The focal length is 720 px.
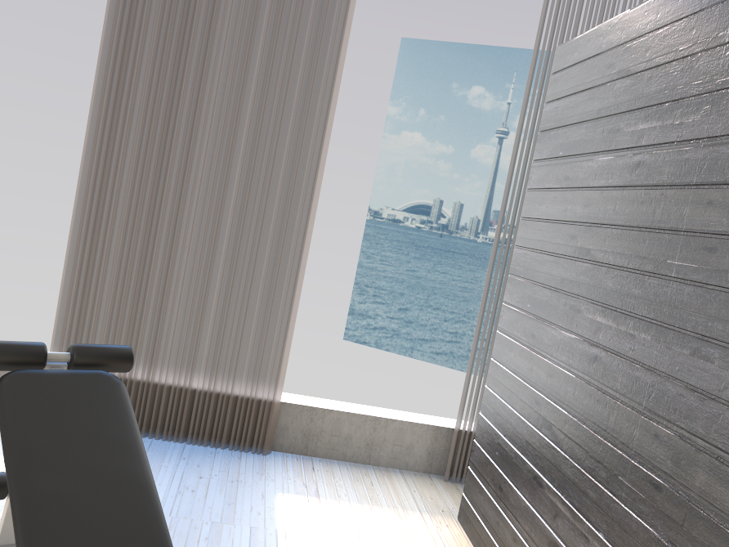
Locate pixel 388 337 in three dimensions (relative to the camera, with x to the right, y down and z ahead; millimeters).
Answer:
(1139, 3026, 34474)

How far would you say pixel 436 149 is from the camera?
33.6 meters

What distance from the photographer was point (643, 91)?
2.30 meters

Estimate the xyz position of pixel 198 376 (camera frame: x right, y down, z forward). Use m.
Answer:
(-0.82, 0.51, 3.58)

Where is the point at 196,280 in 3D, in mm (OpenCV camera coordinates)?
(-812, 31, 3491)

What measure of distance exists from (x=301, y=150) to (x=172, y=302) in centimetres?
96

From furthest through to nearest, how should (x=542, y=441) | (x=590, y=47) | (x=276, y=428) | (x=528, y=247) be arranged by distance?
(x=276, y=428), (x=528, y=247), (x=590, y=47), (x=542, y=441)

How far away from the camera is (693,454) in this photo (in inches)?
68.9

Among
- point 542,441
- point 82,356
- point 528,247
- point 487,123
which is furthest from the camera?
point 487,123

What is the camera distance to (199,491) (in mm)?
3050

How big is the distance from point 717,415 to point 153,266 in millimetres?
2567

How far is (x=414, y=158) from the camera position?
34.0 m

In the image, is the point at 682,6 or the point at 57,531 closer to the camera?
the point at 57,531

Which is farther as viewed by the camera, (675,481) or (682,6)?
(682,6)

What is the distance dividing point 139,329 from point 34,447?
1.74m

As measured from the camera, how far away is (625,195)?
7.54 feet

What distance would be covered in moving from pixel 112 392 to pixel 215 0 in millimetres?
2095

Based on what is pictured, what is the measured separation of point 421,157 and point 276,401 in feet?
102

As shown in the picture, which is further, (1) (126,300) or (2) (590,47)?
(1) (126,300)

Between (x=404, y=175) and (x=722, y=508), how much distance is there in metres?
32.9

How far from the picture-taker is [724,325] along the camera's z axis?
5.64 ft

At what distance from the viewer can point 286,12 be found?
343cm

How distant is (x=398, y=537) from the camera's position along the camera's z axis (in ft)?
9.82
